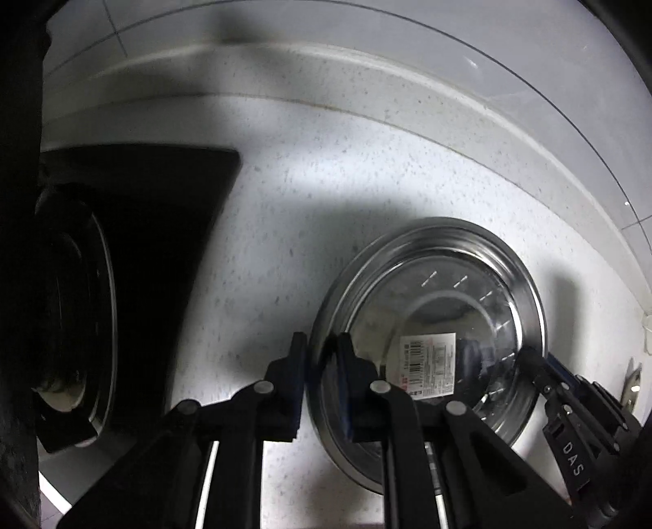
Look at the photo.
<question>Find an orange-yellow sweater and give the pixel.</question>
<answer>I can't see the orange-yellow sweater here.</answer>
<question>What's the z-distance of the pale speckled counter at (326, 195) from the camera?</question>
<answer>0.162 meters</answer>
